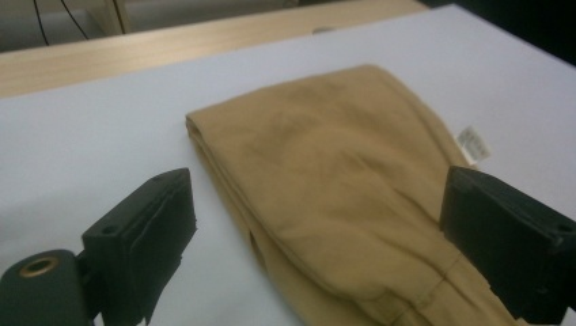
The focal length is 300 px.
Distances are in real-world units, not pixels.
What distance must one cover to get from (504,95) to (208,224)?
1.112ft

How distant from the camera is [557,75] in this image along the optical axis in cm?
37.2

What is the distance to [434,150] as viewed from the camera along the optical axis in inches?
8.14

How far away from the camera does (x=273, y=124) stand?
0.660ft

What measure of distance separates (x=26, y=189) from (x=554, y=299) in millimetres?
236

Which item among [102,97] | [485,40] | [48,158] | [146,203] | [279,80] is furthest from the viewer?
[485,40]

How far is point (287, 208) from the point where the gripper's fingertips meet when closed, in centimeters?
5.1

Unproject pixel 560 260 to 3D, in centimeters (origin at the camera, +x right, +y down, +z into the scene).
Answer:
(5.5, 2.0, 6.0)

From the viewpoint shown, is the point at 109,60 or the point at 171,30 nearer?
the point at 109,60

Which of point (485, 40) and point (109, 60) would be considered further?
point (485, 40)

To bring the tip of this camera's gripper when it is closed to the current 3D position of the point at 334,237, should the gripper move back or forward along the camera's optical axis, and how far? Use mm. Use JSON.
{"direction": "forward", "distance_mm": 37}

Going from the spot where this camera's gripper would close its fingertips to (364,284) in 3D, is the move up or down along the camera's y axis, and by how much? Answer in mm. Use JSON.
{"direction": "down", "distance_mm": 48}

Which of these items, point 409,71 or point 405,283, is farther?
point 409,71

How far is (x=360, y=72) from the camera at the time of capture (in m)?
0.258

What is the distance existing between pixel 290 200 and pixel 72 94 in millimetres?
190

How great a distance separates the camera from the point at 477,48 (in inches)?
15.28

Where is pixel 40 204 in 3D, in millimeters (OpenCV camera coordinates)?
(-141, 23, 166)

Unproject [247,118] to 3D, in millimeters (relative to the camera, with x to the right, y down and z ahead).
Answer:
(-27, -29, 196)

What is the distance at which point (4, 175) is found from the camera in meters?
0.173

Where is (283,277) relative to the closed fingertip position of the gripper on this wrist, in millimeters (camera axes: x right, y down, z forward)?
(-12, 52, 38)

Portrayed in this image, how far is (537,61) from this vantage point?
0.388 meters

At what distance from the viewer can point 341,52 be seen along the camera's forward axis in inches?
12.76

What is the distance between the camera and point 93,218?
16.6cm

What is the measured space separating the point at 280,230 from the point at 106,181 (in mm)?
115

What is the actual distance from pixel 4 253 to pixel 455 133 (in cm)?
32.5

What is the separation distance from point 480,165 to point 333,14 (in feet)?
1.017

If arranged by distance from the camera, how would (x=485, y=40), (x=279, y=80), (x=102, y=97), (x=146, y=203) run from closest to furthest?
(x=146, y=203) < (x=102, y=97) < (x=279, y=80) < (x=485, y=40)
